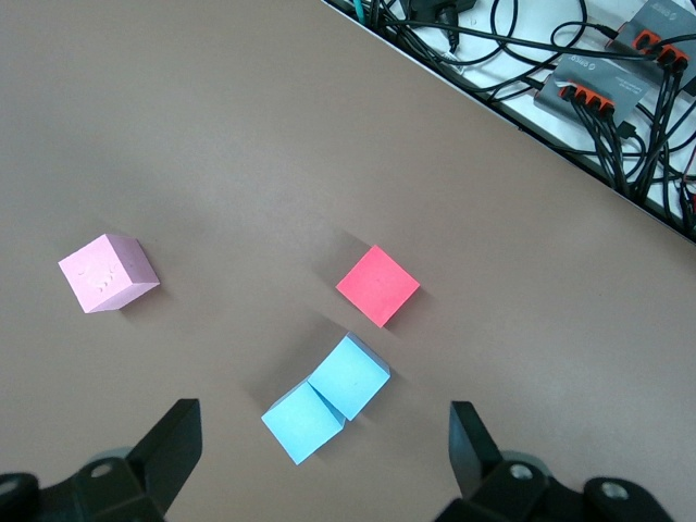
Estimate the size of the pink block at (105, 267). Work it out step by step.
Real span: about 7.9 cm
Edge pixels: (91, 241), (126, 304)
Apparent span = sqrt((126 - 91)^2 + (304 - 241)^2) = 72 px
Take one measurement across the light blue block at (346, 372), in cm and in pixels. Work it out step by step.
Real span: about 6.0 cm
Edge pixels: (327, 355), (373, 396)
Apparent span = sqrt((373 - 327)^2 + (396 - 355)^2) = 62 px
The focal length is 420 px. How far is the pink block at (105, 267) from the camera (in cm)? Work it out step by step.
Depth = focal length * real span / apparent span = 420 * 7.9 / 72 = 46.1 cm
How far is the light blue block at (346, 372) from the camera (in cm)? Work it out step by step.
Depth = focal length * real span / apparent span = 420 * 6.0 / 62 = 40.6 cm
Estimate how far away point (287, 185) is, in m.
0.49
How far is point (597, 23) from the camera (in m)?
0.49
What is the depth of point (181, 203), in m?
0.50
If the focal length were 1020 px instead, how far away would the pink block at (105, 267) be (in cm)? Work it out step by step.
Depth = focal length * real span / apparent span = 1020 * 7.9 / 72 = 111.9 cm
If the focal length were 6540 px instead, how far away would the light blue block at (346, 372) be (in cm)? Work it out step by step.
Depth = focal length * real span / apparent span = 6540 * 6.0 / 62 = 632.9 cm
